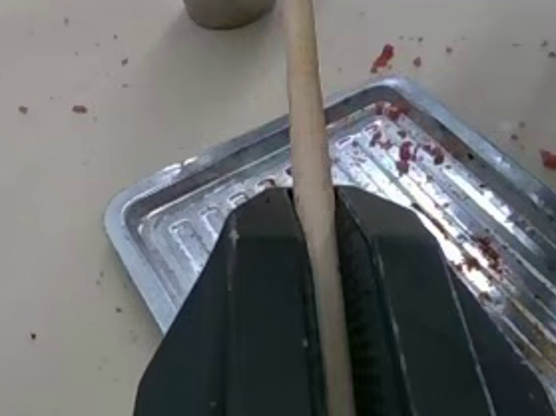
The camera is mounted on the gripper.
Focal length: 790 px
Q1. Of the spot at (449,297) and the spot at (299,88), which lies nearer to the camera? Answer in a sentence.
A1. That's the spot at (449,297).

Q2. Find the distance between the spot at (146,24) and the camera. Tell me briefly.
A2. Roughly 39.2 cm from the viewpoint.

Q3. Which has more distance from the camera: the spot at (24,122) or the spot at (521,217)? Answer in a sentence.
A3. The spot at (24,122) is the farther one.

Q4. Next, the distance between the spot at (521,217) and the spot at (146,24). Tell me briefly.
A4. Around 21.5 cm, point to point.

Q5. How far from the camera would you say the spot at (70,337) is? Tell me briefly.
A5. 27.5 cm, roughly.

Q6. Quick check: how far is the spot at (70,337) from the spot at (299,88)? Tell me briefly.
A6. Approximately 19.1 cm.

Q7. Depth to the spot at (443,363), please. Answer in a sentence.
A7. The depth is 6.6 cm.

